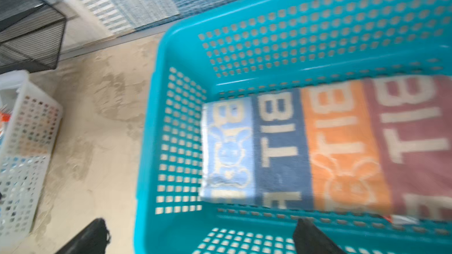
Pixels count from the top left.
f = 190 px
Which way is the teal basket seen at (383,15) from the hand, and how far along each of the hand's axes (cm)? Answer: 19.6 cm right / 8.9 cm up / 16.8 cm forward
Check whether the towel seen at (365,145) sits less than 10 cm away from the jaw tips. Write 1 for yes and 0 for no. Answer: 0
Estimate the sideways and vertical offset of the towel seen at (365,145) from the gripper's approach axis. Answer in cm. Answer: 16.9 cm right / 2.0 cm down
